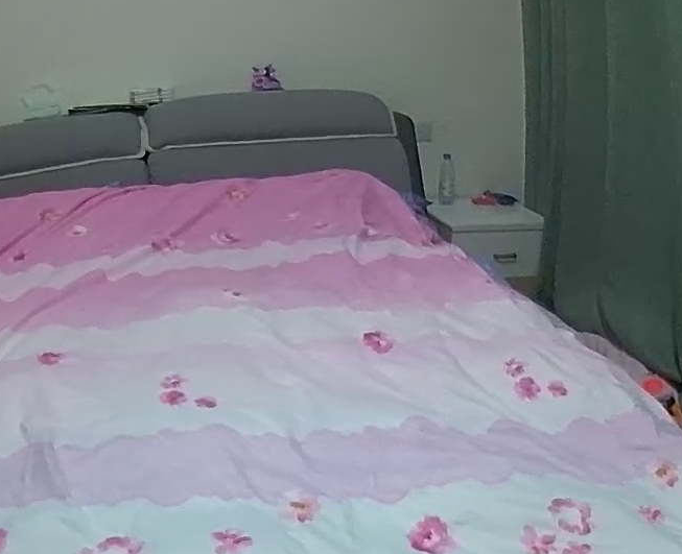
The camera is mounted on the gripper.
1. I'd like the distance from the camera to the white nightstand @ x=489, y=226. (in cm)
257 cm from the camera.
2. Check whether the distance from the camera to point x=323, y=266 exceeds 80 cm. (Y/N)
Y
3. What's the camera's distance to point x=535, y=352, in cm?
113 cm, roughly.
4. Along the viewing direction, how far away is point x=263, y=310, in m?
I'd estimate 1.26 m.
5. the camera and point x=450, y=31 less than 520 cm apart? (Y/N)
Y
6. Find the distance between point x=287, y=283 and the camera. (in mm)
1397 mm or so.
